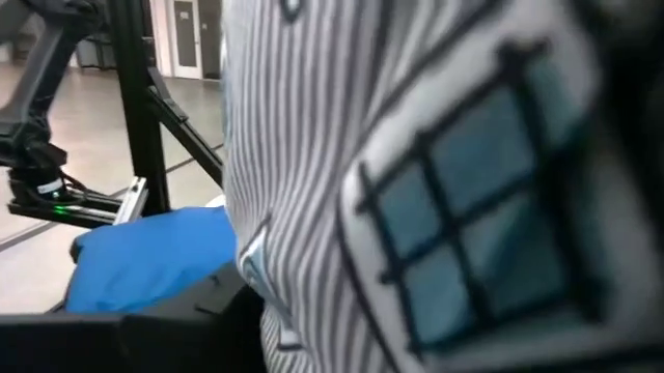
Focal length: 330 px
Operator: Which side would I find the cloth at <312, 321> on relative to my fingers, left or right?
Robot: left
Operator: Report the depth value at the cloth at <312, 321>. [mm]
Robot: approximately 63 mm
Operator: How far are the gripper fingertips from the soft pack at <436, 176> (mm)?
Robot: approximately 64 mm
